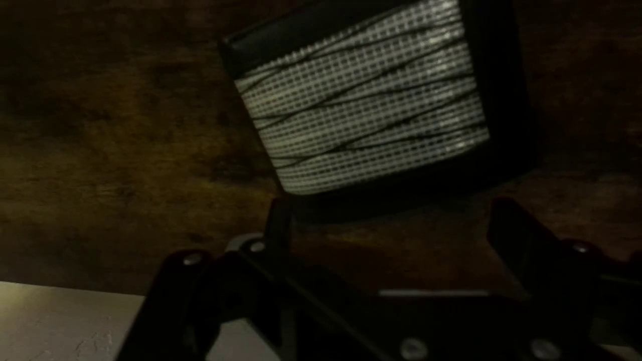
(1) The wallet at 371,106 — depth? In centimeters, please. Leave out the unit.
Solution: 14.2
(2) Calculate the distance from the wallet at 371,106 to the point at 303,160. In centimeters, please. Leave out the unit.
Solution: 3.8
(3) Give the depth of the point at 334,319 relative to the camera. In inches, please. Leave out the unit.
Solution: 3.1
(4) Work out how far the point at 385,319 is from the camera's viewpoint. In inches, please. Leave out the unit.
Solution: 3.0
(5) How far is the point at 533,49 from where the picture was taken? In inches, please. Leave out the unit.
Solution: 5.7
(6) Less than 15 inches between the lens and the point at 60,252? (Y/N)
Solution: Y.
